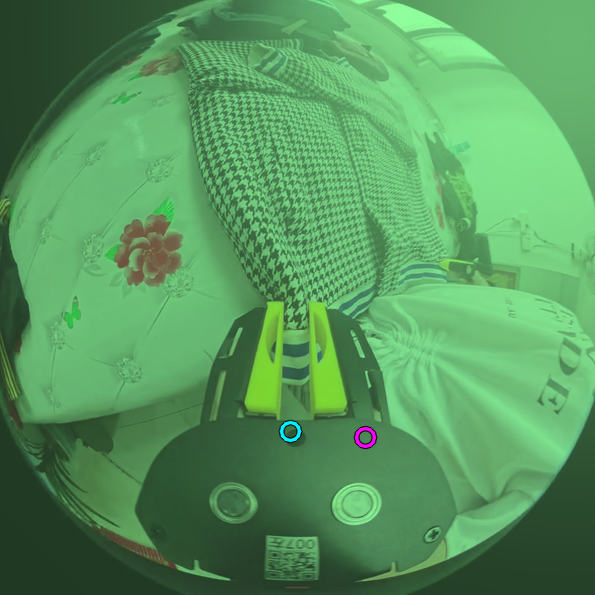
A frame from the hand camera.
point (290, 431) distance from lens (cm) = 4.7
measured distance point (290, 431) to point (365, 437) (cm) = 2.4
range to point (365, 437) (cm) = 4.4
